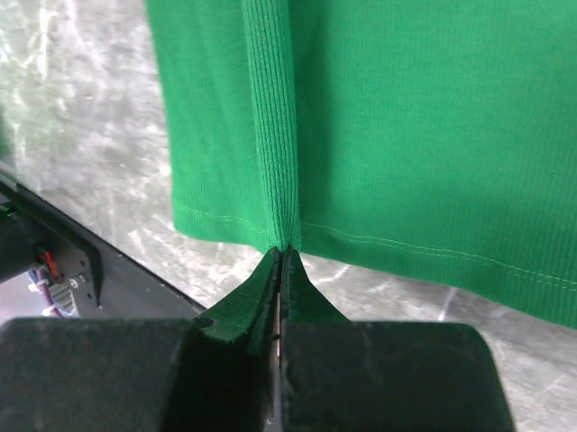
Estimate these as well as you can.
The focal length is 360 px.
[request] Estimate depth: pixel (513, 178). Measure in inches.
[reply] approx. 4 inches
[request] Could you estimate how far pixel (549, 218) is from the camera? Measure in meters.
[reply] approx. 0.11 meters
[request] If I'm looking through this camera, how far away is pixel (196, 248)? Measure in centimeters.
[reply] approx. 22 centimeters
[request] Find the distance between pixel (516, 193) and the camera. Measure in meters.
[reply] approx. 0.11 meters
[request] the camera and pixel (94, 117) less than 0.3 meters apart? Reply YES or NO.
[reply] YES
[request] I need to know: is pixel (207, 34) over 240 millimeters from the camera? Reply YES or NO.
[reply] NO
